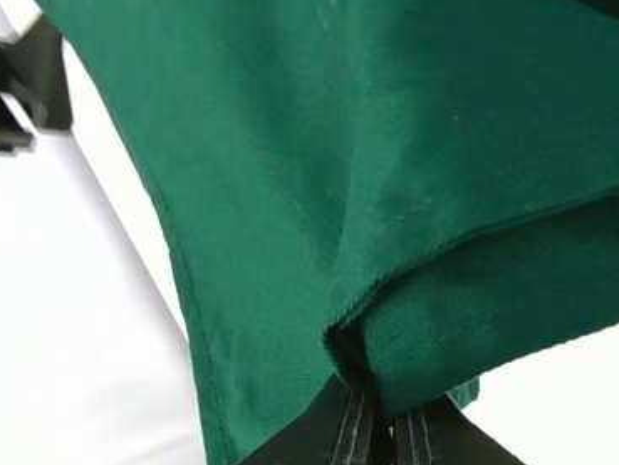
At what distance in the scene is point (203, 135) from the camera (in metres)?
0.208

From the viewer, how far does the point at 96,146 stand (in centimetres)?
72.4

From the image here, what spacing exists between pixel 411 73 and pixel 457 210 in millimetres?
33

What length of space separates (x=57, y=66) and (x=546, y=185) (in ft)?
1.205

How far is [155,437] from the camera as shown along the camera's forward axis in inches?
35.96

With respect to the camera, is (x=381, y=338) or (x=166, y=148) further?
(x=166, y=148)

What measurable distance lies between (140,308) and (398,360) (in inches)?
32.24

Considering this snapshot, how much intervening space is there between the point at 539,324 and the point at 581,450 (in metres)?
0.208

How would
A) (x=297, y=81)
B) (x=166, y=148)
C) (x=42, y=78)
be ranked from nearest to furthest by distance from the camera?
(x=297, y=81)
(x=166, y=148)
(x=42, y=78)

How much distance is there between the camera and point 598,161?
0.096 m

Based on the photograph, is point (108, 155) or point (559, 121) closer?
point (559, 121)

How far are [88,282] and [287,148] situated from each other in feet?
2.369

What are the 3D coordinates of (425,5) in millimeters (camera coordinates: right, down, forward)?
(22, -43, 128)

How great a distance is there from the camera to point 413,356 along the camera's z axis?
10.2cm

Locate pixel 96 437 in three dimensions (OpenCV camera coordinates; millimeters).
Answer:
(-274, 266, 873)

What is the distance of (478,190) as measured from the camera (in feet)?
0.323

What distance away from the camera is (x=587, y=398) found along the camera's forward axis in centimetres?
25.0

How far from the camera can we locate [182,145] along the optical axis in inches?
8.77

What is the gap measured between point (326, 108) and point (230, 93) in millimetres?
34

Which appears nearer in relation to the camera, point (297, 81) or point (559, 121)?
point (559, 121)

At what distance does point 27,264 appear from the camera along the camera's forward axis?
815mm

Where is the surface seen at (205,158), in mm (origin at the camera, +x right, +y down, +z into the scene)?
(-32, -23, 213)

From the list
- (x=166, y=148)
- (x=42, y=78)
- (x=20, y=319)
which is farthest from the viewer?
(x=20, y=319)
